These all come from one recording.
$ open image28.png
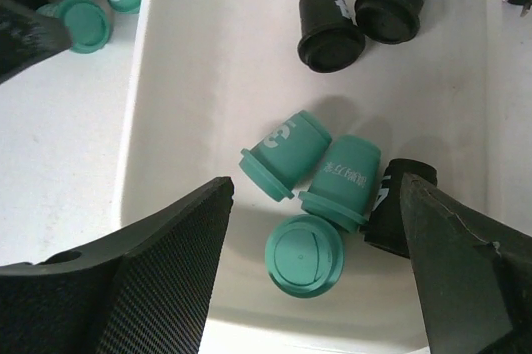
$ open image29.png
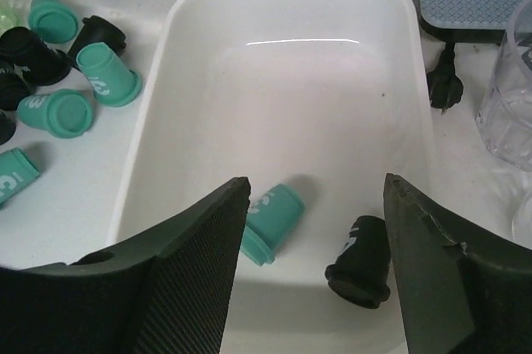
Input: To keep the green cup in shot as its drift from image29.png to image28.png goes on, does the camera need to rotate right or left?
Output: right
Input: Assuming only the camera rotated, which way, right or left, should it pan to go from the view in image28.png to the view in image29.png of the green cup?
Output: right
